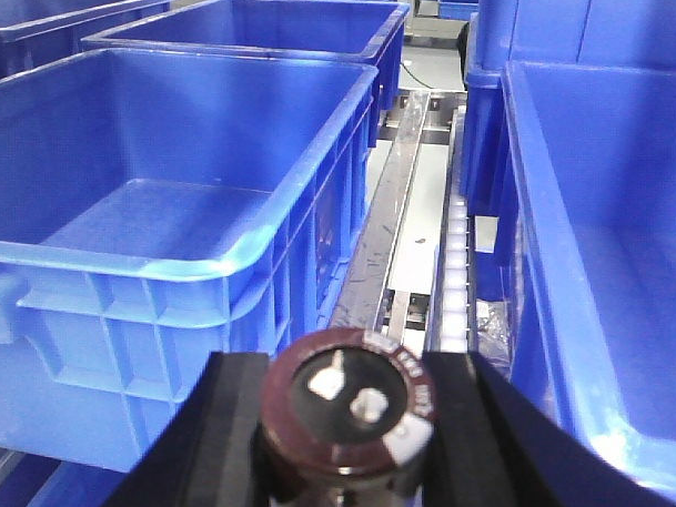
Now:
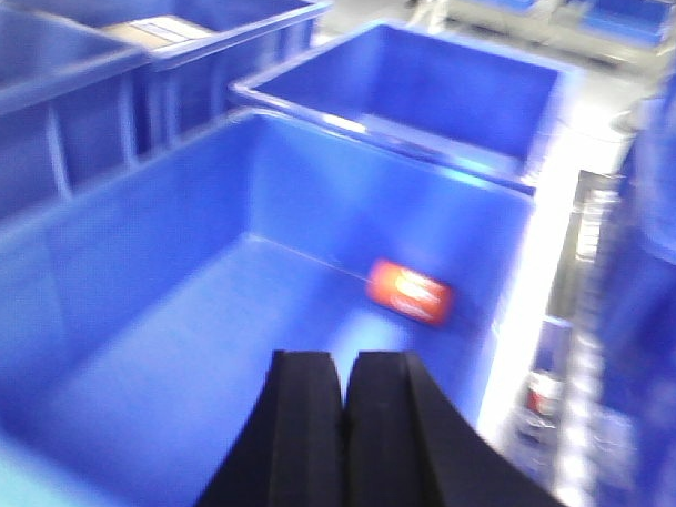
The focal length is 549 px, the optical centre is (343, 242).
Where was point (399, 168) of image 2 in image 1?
[248, 68]
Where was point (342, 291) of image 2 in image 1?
[229, 200]
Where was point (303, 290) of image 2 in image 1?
[191, 205]
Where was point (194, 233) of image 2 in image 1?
[69, 163]
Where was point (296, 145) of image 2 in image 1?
[153, 73]
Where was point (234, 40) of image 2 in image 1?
[87, 16]
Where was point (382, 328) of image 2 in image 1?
hidden
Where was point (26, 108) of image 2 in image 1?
out of view
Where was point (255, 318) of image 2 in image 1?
[146, 230]
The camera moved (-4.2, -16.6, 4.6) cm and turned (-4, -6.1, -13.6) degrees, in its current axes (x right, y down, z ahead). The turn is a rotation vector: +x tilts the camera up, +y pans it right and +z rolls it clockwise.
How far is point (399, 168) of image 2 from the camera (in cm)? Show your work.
Same point in image 1: (248, 68)
Lens distortion: small
Corrected for the turn = (248, 68) rotated by (4, 6.1, 13.6) degrees = (354, 16)
Disparity in y = 16 − 168 = -152 px
Pixels from centre = 16 − 242 = -226 px
Depth = (focal length × move down − pixels from centre × move ahead) / disparity = (549 × (-16.6) − (-226) × 4.6) / (-152) = (-9113.4 − (-1039.6)) / (-152) = -8073.8 / (-152) = 53.1 cm
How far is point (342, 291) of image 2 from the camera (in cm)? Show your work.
Same point in image 1: (229, 200)
Lens distortion: small
Corrected for the turn = (229, 200) rotated by (4, 6.1, 13.6) degrees = (305, 144)
Disparity in y = 144 − 291 = -147 px
Pixels from centre = 144 − 242 = -98 px
Depth = (focal length × move down − pixels from centre × move ahead) / disparity = (549 × (-16.6) − (-98) × 4.6) / (-147) = (-9113.4 − (-450.8)) / (-147) = -8662.6 / (-147) = 58.9 cm
